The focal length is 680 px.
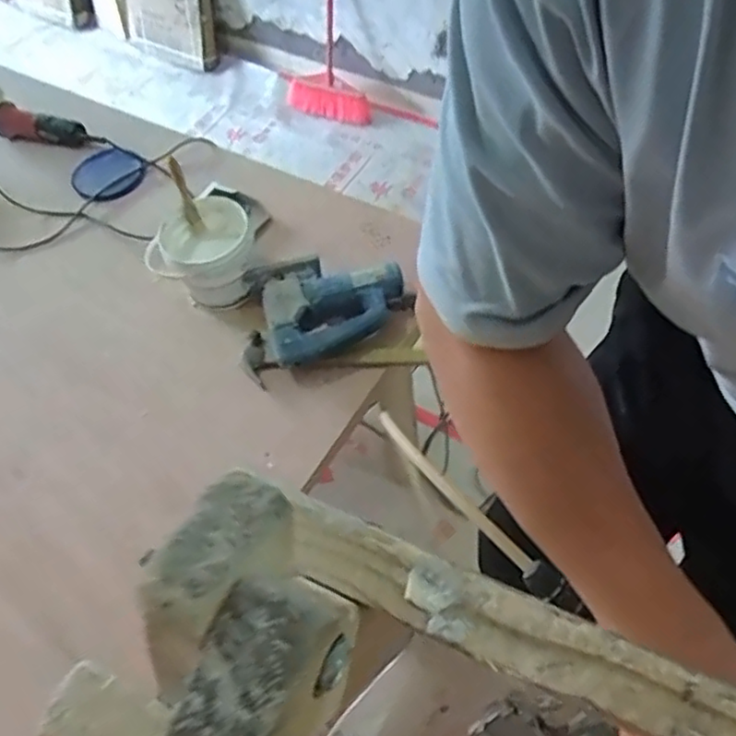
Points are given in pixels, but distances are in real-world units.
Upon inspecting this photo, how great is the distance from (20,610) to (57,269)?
2.035 ft

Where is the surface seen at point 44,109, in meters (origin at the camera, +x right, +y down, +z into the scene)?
(-0.683, -0.547, 1.447)

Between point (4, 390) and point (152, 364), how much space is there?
239 mm

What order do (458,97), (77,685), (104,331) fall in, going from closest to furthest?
(77,685) < (458,97) < (104,331)

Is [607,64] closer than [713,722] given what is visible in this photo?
No

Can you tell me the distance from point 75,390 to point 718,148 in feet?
3.682

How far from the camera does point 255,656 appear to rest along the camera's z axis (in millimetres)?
169

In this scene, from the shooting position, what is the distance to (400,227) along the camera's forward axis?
136.6 centimetres

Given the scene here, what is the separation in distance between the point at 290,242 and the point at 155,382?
1.168 feet

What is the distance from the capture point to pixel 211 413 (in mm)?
1103

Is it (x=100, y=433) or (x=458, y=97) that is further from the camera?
(x=100, y=433)

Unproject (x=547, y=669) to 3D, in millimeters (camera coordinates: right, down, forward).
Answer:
(56, 95, 215)

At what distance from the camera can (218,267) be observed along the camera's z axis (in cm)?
115.2

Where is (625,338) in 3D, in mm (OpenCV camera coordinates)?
(215, -25, 569)

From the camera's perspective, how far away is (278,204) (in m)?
1.359

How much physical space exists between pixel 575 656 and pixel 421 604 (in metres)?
0.050

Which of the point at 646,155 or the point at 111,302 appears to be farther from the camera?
the point at 111,302

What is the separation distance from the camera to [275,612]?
0.172 meters

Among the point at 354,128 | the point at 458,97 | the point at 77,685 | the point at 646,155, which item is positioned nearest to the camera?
the point at 77,685

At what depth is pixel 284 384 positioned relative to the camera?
3.728 ft

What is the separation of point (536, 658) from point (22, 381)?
1.134 metres

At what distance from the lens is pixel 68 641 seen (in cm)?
92.7

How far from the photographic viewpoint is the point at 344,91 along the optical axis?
267.8cm
